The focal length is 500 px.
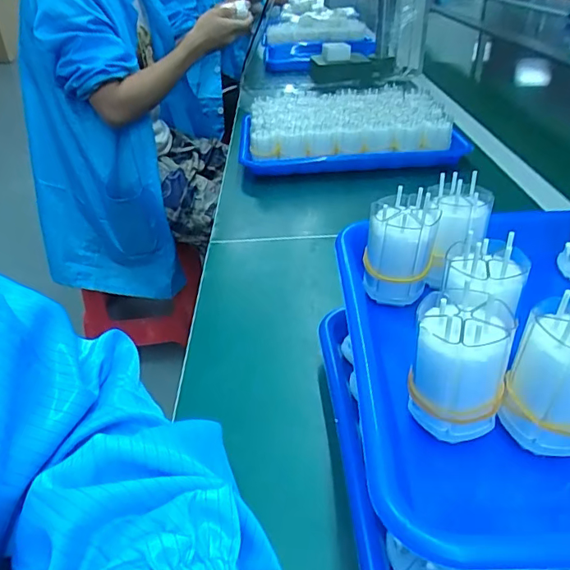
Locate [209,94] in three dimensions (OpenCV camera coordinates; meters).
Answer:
(-0.277, -0.701, 1.839)

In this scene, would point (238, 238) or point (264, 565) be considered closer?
point (264, 565)

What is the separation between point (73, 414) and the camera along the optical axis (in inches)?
9.84

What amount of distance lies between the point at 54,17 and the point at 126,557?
1.070 meters

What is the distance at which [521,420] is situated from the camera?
0.220 meters

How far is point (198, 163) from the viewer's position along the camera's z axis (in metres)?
1.283

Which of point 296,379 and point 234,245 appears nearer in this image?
point 296,379

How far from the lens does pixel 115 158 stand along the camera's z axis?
113.8 centimetres

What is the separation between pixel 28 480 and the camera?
226 mm

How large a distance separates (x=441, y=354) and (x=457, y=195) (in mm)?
147

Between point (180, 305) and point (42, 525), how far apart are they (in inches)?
47.90

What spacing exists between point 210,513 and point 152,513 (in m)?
0.025

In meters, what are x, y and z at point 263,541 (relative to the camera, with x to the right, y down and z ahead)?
(-0.010, 0.123, 0.240)

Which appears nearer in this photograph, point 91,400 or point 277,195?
point 91,400

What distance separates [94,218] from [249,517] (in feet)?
3.680

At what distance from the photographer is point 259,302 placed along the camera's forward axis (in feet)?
1.615

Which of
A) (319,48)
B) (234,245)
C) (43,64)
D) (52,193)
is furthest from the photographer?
(319,48)

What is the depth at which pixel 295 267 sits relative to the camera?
524 mm

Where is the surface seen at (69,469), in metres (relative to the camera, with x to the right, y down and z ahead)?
(-0.096, 0.082, 0.222)

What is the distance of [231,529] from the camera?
213mm

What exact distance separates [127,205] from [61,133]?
0.695 ft

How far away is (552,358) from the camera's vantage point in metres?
0.202

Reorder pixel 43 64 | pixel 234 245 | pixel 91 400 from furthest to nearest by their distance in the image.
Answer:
pixel 43 64 → pixel 234 245 → pixel 91 400
